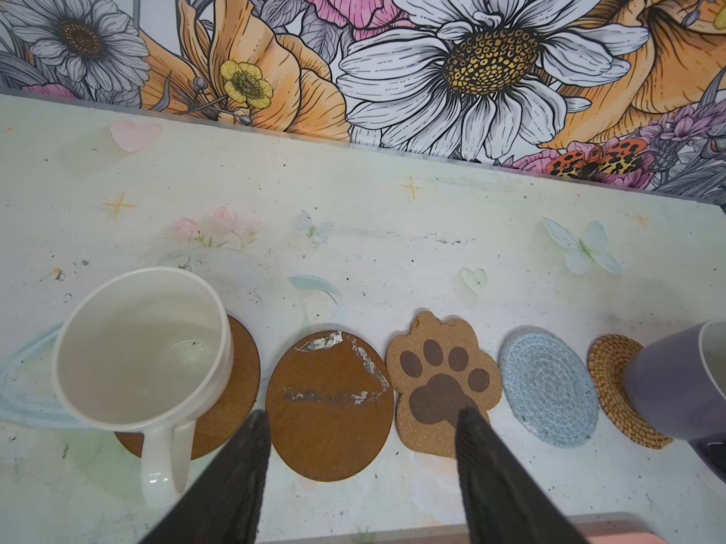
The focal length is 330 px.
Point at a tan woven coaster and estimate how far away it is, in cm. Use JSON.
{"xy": [614, 349], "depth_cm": 37.1}
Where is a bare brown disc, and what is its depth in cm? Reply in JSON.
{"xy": [330, 391], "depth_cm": 27.6}
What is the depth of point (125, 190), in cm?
33.6
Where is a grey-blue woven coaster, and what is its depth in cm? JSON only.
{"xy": [549, 388], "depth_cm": 32.7}
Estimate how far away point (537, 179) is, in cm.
49.4
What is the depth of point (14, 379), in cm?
24.2
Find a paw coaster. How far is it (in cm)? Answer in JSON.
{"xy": [446, 377], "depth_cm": 30.9}
